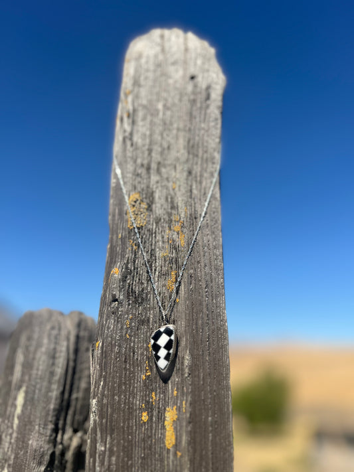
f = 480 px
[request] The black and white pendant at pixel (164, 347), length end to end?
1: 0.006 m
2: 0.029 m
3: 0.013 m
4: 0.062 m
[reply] 2
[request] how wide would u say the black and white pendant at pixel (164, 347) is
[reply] 0.014 m.
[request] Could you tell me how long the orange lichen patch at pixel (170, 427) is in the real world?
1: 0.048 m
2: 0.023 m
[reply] 2
